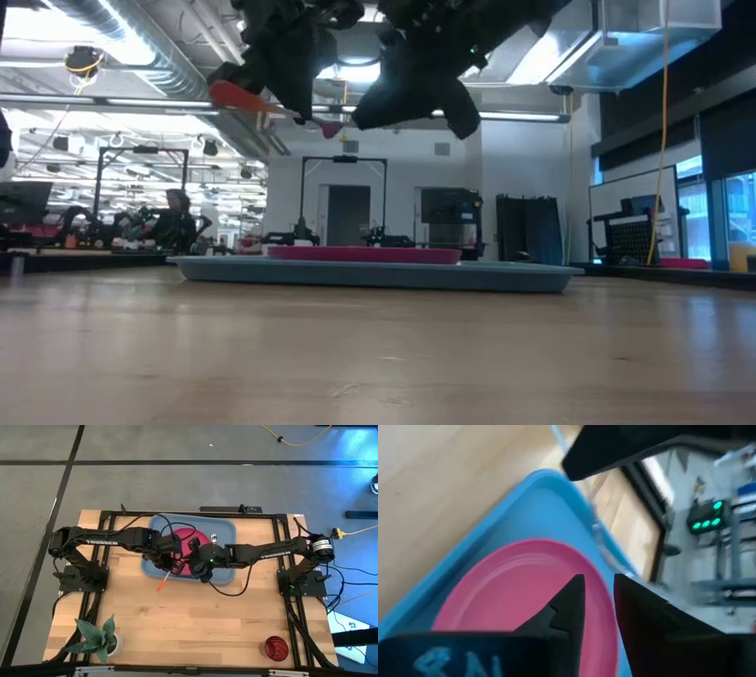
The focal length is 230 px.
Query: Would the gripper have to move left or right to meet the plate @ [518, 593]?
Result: Left.
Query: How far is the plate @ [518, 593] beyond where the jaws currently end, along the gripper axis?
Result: Approx. 12.3 centimeters.
